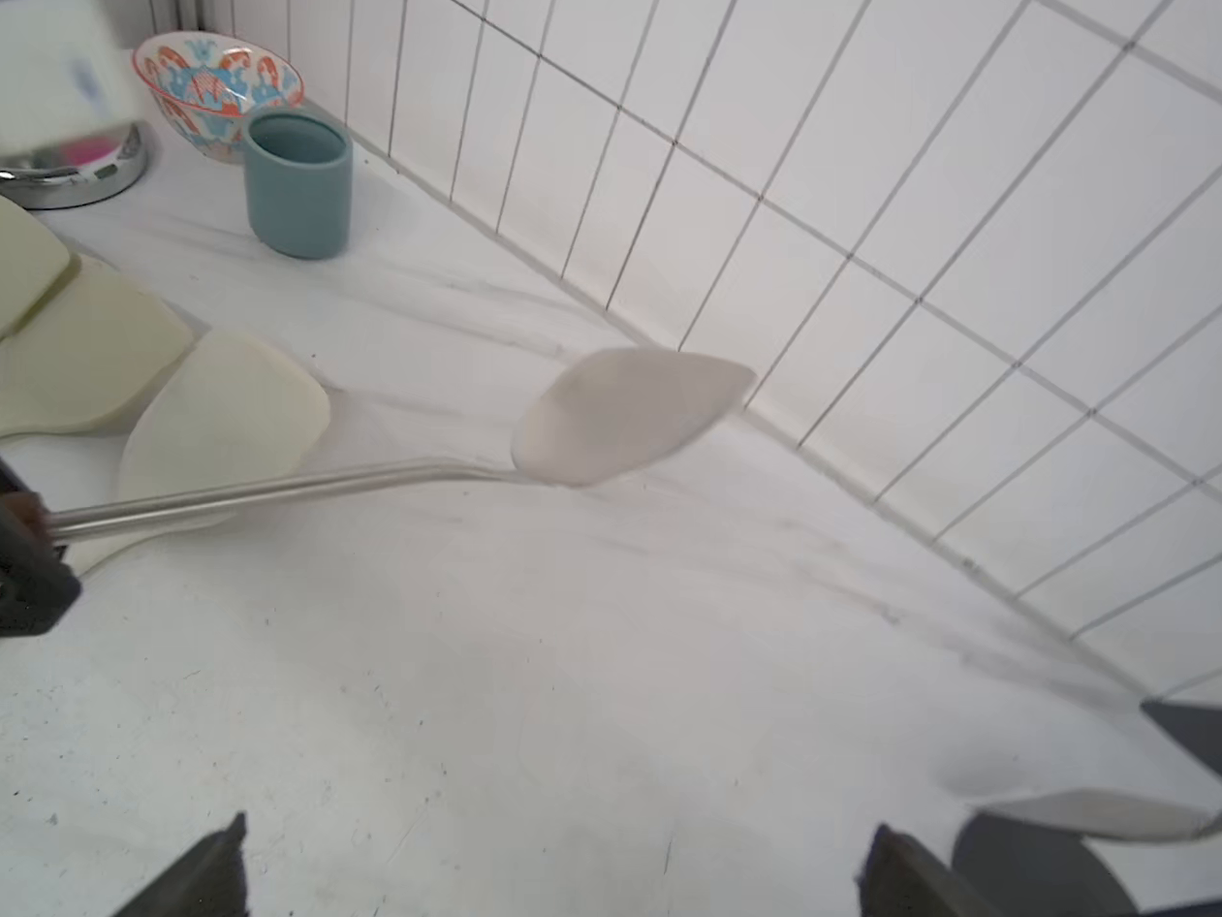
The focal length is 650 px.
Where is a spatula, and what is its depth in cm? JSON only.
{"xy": [92, 351], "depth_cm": 36.7}
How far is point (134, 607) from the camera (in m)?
0.32
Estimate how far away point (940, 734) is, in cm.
42.4
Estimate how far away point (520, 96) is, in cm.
54.6
